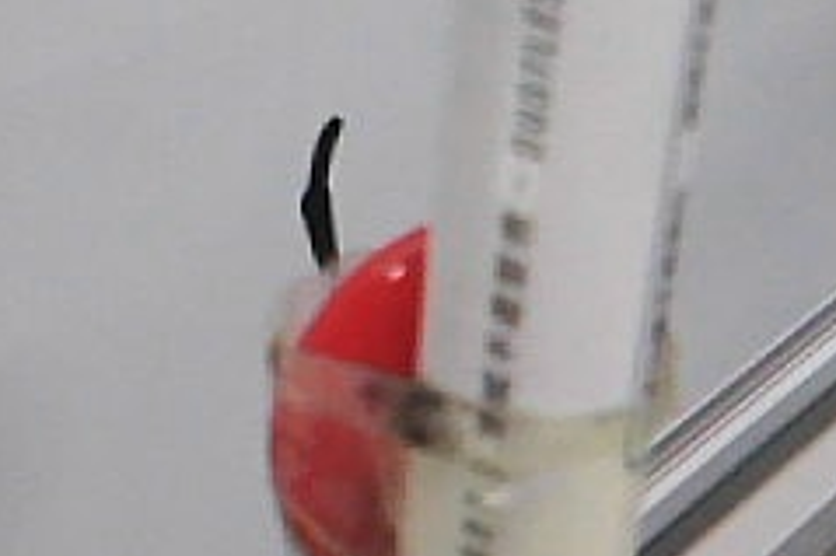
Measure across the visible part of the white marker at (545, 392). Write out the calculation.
Physical size ≈ 1.2 cm
Endpoints: (425, 375), (640, 406)
Size in pixels = √((640 − 425)² + (406 − 375)²) = 217 px
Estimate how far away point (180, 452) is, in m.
0.224
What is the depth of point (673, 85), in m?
0.084
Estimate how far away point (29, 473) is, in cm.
20.8
